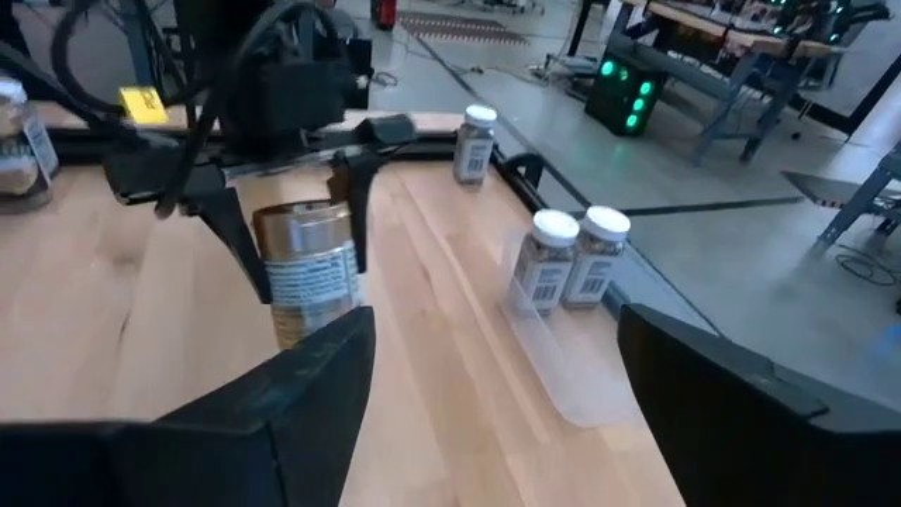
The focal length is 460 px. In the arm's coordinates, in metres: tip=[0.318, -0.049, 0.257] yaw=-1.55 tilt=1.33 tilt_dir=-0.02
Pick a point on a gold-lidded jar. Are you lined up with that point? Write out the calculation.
Gold-lidded jar: at (306, 268)
Where the gripper would land if lowered straight down: below the picture
Gap right in the picture ≈ -0.080 m
Gap up in the picture ≈ 0.135 m
Picture right, in the arm's axes = (cos(yaw), sin(yaw)) = (cos(-1.55), sin(-1.55)) = (0.021, -1.000)
Picture up, in the arm's axes = (-sin(yaw), cos(yaw)) = (1.000, 0.021)
Move = gap right × picture right + gap up × picture up = -0.080 × (0.021, -1.000) + 0.135 × (1.000, 0.021) = (0.133, 0.083) m
Goal = tip + move = (0.318, -0.049) + (0.133, 0.083) = (0.451, 0.034) m
Distance to move = √(0.133² + 0.083²) = 0.157 m
Lined up (within 0.02 m)? 0.157 ≥ 0.02, so no
